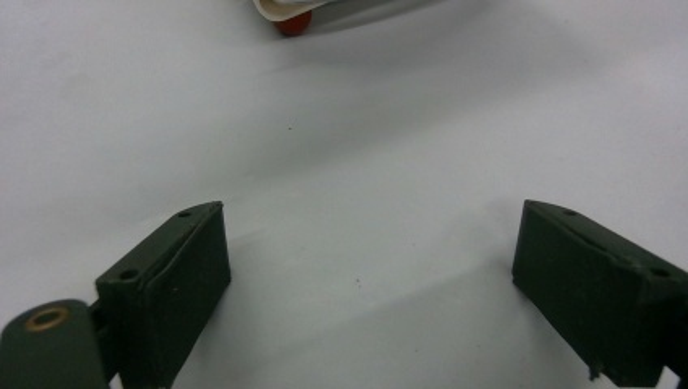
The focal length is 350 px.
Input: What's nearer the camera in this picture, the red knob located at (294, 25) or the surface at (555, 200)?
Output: surface at (555, 200)
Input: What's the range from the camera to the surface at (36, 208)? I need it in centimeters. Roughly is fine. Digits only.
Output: 11
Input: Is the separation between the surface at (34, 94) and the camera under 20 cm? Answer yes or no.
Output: Yes
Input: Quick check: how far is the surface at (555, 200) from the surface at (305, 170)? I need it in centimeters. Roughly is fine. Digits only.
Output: 8
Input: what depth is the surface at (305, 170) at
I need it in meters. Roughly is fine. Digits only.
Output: 0.12
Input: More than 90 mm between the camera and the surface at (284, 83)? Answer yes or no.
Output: Yes
